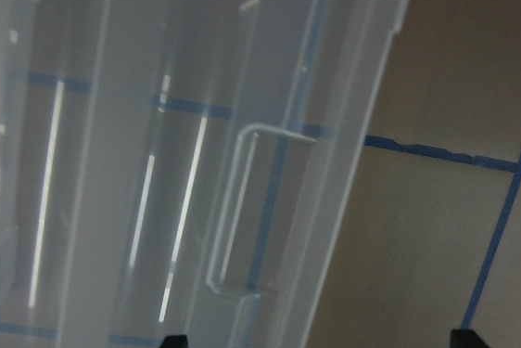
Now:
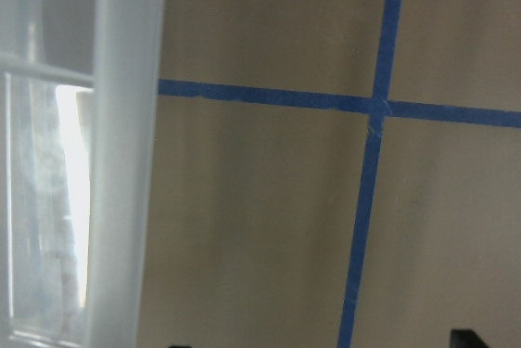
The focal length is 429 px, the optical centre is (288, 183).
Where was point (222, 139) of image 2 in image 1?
[168, 139]
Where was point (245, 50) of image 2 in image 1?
[191, 75]
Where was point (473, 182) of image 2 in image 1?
[346, 182]
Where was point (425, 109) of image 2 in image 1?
[316, 129]
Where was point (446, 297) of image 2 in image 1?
[325, 264]
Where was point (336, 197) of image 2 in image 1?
[252, 187]
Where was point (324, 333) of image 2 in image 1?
[236, 291]
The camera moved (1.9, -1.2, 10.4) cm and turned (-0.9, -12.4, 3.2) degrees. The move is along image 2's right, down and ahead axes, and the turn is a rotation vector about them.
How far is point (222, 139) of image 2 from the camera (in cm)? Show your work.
In image 1: (168, 139)
Lens distortion: small
Corrected for the turn = (168, 139) rotated by (0.9, 12.4, -3.2) degrees = (261, 138)
Shift in x = 261 - 222 = 39 px
Pixels from centre = 261 - 288 = -27 px
Depth = (focal length * move right - pixels from centre * move ahead) / shift = (429 * 1.9 - (-27) * 10.4) / 39 = (815.1 - (-280.8)) / 39 = 1095.9 / 39 = 28.1 cm
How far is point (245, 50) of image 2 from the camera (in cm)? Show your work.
In image 1: (191, 75)
Lens distortion: small
Corrected for the turn = (191, 75) rotated by (0.9, 12.4, -3.2) degrees = (279, 74)
Shift in x = 279 - 245 = 34 px
Pixels from centre = 279 - 288 = -9 px
Depth = (focal length * move right - pixels from centre * move ahead) / shift = (429 * 1.9 - (-9) * 10.4) / 34 = (815.1 - (-93.6)) / 34 = 908.7 / 34 = 26.7 cm
